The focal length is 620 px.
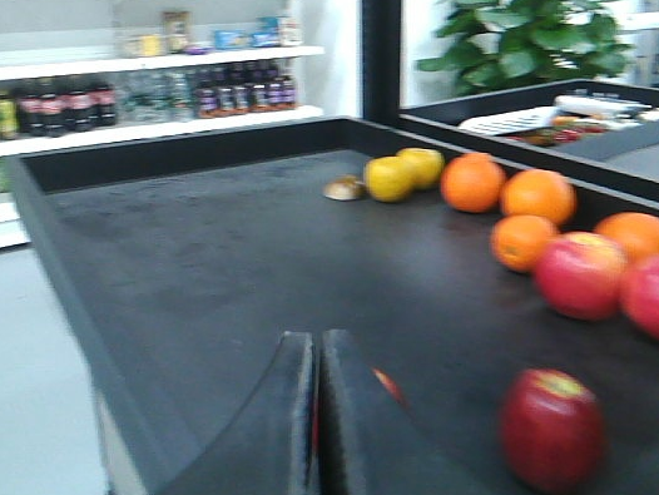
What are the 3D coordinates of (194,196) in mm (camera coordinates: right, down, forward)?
(-240, -91, 1091)

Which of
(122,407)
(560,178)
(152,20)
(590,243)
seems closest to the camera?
(122,407)

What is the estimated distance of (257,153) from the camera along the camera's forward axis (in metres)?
1.305

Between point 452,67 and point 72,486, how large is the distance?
222.2 cm

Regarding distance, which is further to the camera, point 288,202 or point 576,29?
point 576,29

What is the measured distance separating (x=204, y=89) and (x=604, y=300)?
8.075ft

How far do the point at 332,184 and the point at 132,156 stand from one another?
0.388m

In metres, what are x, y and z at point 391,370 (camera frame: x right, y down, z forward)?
(0.060, 0.119, 0.609)

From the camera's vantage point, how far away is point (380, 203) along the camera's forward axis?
3.502ft

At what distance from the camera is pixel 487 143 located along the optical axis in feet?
3.913

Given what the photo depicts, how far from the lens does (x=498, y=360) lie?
2.063ft

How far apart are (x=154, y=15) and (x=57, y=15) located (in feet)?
1.405

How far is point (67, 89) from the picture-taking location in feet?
8.790

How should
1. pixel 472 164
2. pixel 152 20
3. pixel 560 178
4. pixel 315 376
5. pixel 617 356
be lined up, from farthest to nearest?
pixel 152 20 > pixel 472 164 > pixel 560 178 > pixel 617 356 > pixel 315 376

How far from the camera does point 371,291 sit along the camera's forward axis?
765 mm

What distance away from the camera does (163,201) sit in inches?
42.04

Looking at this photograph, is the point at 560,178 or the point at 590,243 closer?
the point at 590,243

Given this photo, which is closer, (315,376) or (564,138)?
(315,376)

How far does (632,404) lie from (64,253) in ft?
1.958

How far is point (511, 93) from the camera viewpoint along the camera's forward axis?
5.418 ft

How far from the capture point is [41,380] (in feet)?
5.621

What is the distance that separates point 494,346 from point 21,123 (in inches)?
99.48

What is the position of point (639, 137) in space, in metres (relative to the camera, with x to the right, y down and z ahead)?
(0.670, -0.240, 1.363)
